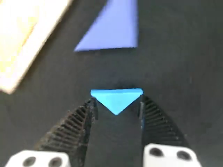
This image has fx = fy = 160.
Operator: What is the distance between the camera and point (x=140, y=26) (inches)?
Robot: 5.0 inches.
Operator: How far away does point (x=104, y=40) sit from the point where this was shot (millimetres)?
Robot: 123 millimetres.
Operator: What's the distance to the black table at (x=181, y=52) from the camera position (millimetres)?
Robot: 137 millimetres.
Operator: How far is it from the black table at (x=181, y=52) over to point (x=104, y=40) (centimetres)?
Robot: 6.8 centimetres.
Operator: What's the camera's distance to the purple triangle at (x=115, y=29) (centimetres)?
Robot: 12.0 centimetres.
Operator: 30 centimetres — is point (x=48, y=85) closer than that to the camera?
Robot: Yes.
